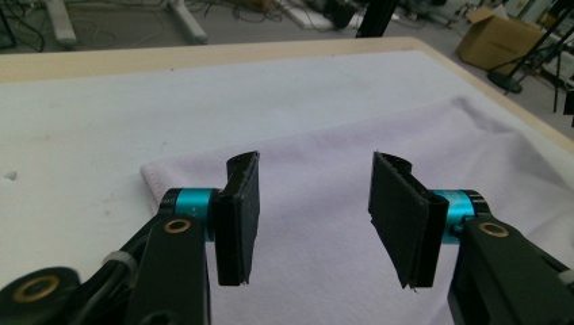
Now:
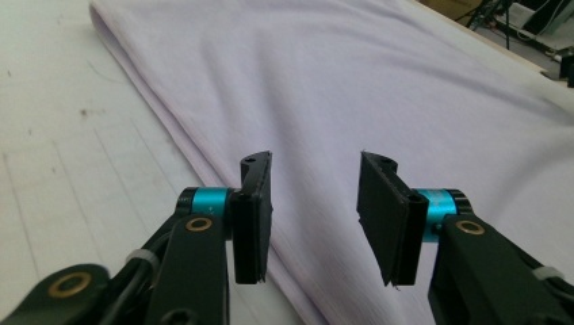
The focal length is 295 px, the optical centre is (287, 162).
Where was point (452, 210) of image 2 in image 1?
on the gripper
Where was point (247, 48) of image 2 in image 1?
[345, 237]
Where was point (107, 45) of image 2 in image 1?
hidden
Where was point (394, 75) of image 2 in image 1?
hidden
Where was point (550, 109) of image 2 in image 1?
out of view
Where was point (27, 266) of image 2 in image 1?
out of view
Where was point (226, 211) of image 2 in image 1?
on the gripper
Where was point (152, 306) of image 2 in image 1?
on the gripper
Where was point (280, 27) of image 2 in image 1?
hidden
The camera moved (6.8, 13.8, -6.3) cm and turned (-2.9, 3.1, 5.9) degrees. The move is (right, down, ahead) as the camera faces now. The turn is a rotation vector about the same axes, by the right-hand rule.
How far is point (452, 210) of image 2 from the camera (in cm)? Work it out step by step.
In image 1: it moves with the camera, so can't triangulate
Estimated depth: about 7.8 cm
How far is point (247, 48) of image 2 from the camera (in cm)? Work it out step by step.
In image 1: (345, 237)
Lens distortion: small
Corrected for the turn = (345, 237) rotated by (2.9, -3.1, -5.9) degrees = (335, 215)
Shift in y = 215 - 48 = 167 px
Pixels from centre = 215 - 162 = 53 px
Depth = (focal length * move down - pixels from centre * move ahead) / shift = (295 * 13.8 - 53 * (-6.3)) / 167 = (4071 - (-333.9)) / 167 = 4404.9 / 167 = 26.4 cm
